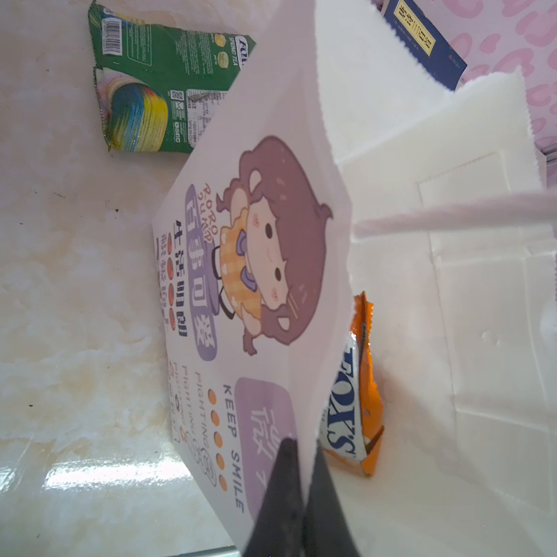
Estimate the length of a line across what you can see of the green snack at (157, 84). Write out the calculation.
True size: about 12.8 cm
Opposite edges: (143, 150), (171, 27)
Size in the image = sqrt((171 - 143)^2 + (150 - 27)^2) = 126 px
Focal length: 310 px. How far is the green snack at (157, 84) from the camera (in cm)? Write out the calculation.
Depth = focal length * true size / size in the image = 310 * 12.8 / 126 = 31.5 cm
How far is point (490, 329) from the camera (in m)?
0.186
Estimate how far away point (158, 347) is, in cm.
30.1
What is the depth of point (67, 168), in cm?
27.7
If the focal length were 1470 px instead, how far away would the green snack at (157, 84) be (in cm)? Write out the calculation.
Depth = focal length * true size / size in the image = 1470 * 12.8 / 126 = 149.3 cm
